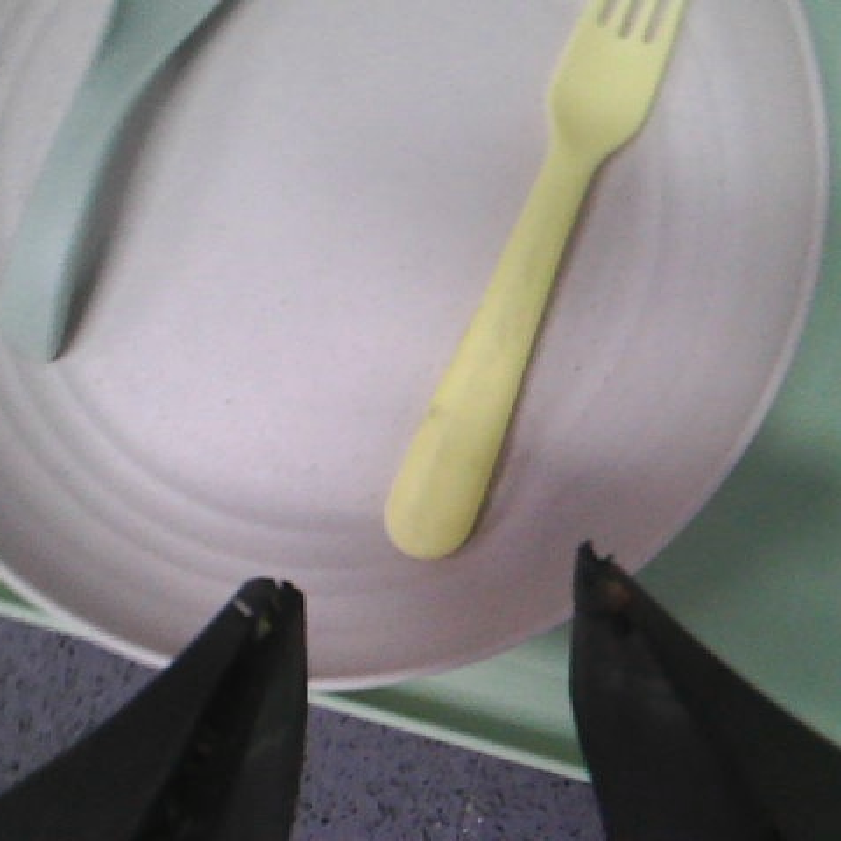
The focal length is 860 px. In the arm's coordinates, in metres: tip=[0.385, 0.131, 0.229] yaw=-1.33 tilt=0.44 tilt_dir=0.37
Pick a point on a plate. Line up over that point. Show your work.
Plate: pixel (335, 165)
Going straight down, the gripper lands at: (460, 560)
Gap right in the picture: about -0.031 m
Gap up in the picture: about 0.102 m
Picture right, in the arm's axes = (cos(yaw), sin(yaw)) = (cos(-1.33), sin(-1.33)) = (0.238, -0.971)
Picture up, in the arm's axes = (-sin(yaw), cos(yaw)) = (0.971, 0.238)
Move = gap right * picture right + gap up * picture up = -0.031 * (0.238, -0.971) + 0.102 * (0.971, 0.238) = (0.092, 0.054) m
Target = tip + move = (0.385, 0.131) + (0.092, 0.054) = (0.477, 0.185) m
Length of the move = sqrt(0.092^2 + 0.054^2) = 0.107 m
Lined up before moving (within 0.02 m)? 0.107 >= 0.02, so no
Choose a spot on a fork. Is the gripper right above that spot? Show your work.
Fork: pixel (615, 56)
Going straight down, the gripper lands at: (460, 560)
Gap right in the picture: about 0.042 m
Gap up in the picture: about 0.126 m
Picture right, in the arm's axes = (cos(yaw), sin(yaw)) = (cos(-1.33), sin(-1.33)) = (0.238, -0.971)
Picture up, in the arm's axes = (-sin(yaw), cos(yaw)) = (0.971, 0.238)
Move = gap right * picture right + gap up * picture up = 0.042 * (0.238, -0.971) + 0.126 * (0.971, 0.238) = (0.132, -0.011) m
Target = tip + move = (0.385, 0.131) + (0.132, -0.011) = (0.517, 0.120) m
Length of the move = sqrt(0.132^2 + (-0.011)^2) = 0.132 m
Lined up (within 0.02 m)? 0.132 >= 0.02, so no
